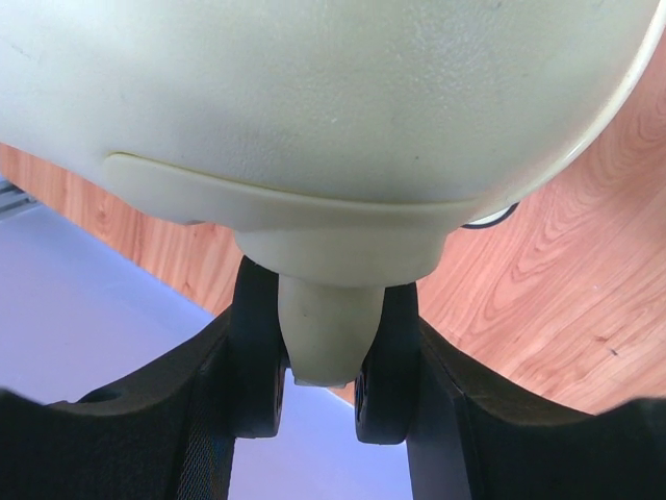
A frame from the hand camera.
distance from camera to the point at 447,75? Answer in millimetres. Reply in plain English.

Seen from the camera, the point at 447,75 lies at a depth of 59 millimetres.

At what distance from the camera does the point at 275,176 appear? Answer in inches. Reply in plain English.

The point at 275,176 is at a depth of 2.6 inches.

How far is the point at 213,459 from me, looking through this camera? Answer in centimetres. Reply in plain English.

The depth of the point at 213,459 is 9.4 centimetres.

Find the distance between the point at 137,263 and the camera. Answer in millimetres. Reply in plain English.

From the viewpoint of this photo, the point at 137,263 is 508 millimetres away.

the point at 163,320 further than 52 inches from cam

No

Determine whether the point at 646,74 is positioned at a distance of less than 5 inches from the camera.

No

